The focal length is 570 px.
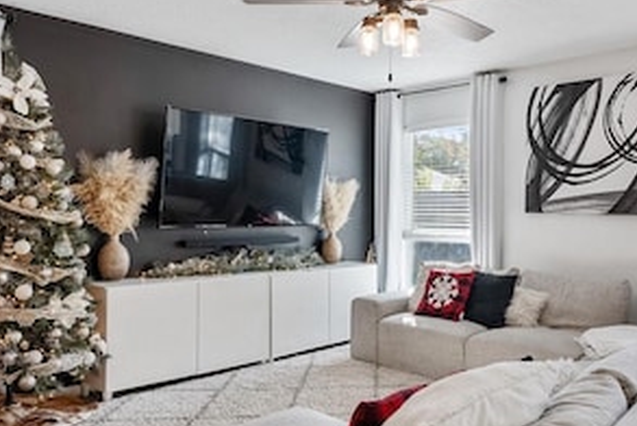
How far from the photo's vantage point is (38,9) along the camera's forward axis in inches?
152

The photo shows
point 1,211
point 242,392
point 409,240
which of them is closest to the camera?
point 1,211

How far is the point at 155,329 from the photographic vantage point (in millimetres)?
3959

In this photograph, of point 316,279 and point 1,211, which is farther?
point 316,279

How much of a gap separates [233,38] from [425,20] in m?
1.47

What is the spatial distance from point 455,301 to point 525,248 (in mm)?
901

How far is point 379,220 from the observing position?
5784 millimetres

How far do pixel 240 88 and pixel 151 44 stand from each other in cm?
79

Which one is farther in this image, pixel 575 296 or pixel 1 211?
pixel 575 296

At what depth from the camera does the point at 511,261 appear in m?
4.78

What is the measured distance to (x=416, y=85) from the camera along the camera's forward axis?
5544 mm

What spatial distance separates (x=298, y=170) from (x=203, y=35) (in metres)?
1.40

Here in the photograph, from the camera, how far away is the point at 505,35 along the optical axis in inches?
153

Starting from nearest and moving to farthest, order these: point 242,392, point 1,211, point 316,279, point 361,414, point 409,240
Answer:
point 361,414 → point 1,211 → point 242,392 → point 316,279 → point 409,240

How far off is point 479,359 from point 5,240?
9.53 feet

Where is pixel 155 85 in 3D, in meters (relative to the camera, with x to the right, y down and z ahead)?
(-1.20, -0.96, 4.45)

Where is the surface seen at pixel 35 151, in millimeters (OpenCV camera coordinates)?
(-1512, -341, 3291)

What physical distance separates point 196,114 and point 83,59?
817 mm

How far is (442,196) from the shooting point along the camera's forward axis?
18.0ft

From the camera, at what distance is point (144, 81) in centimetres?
439

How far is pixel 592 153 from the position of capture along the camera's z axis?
4.21 m

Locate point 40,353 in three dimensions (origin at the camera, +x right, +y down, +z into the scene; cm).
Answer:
(-143, 73, 317)

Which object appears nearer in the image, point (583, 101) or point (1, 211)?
point (1, 211)
